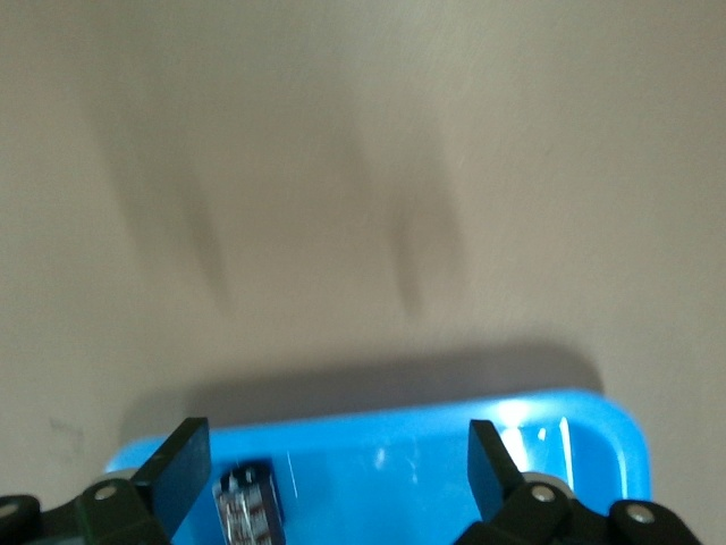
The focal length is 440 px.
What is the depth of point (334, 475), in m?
0.240
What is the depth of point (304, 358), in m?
0.229
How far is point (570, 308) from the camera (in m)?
0.212
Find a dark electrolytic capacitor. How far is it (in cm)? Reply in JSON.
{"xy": [245, 493], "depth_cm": 22.5}
